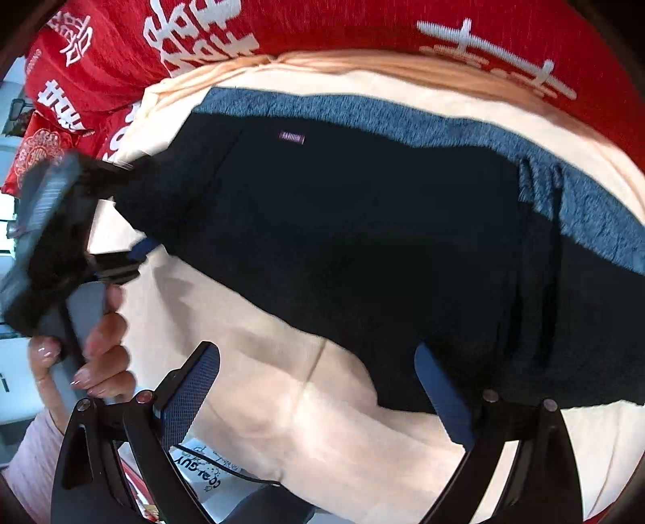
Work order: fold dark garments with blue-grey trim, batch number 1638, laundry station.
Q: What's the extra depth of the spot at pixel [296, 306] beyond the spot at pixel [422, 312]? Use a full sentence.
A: The spot at pixel [296, 306] is more remote from the camera than the spot at pixel [422, 312] by 3.2 centimetres.
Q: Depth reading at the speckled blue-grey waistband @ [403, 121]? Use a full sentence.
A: Looking through the camera, the speckled blue-grey waistband @ [403, 121] is about 16.4 centimetres away.
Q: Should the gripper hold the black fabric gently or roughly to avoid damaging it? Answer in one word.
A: Gently
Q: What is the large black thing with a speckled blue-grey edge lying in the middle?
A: It looks like a black garment or piece of fabric with a blue-grey trim.
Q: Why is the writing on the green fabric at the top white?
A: The fabric at the top is actually red, not green, though its writing is white, and the photo doesn't show why that colour was chosen.
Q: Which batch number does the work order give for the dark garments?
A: Batch number 1638
